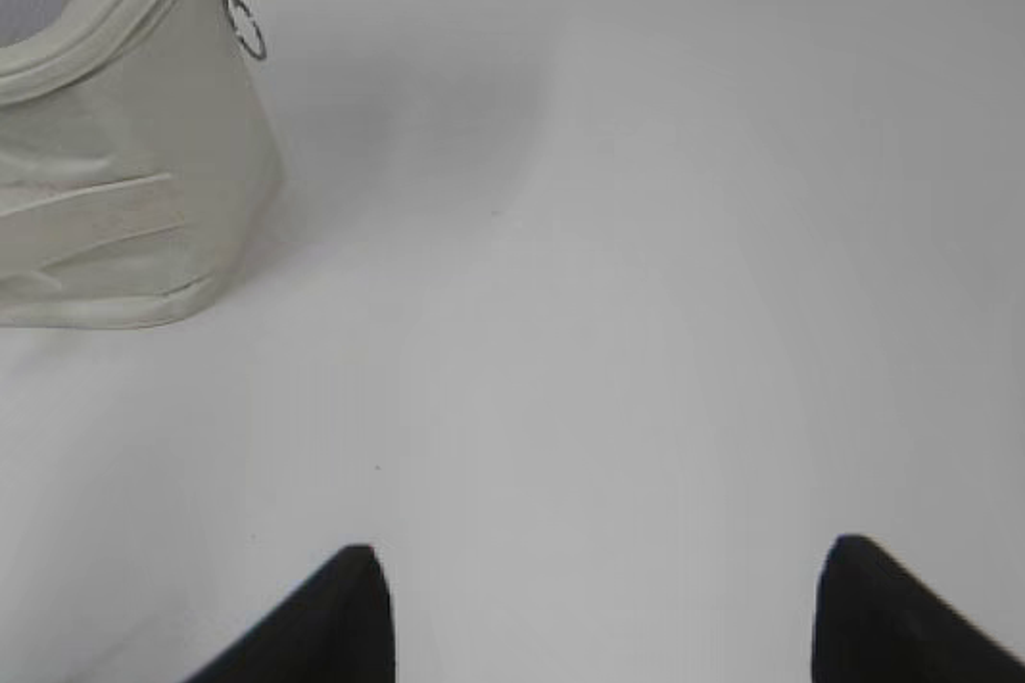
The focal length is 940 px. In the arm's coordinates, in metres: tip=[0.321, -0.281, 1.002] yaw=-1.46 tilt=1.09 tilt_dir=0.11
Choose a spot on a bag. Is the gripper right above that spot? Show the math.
Bag: pixel (116, 169)
Where the gripper would land: below the image
Offset right in the image ~ -0.179 m
Offset up in the image ~ 0.241 m
Image right, in the arm's axes = (cos(yaw), sin(yaw)) = (cos(-1.46), sin(-1.46)) = (0.111, -0.994)
Image up, in the arm's axes = (-sin(yaw), cos(yaw)) = (0.994, 0.111)
Move = offset right * image right + offset up * image up = -0.179 * (0.111, -0.994) + 0.241 * (0.994, 0.111) = (0.220, 0.205) m
Goal = tip + move = (0.321, -0.281) + (0.220, 0.205) = (0.541, -0.076) m
Length of the move = sqrt(0.220**2 + 0.205**2) = 0.301 m
Lined up (within 0.02 m)? 0.301 >= 0.02, so no
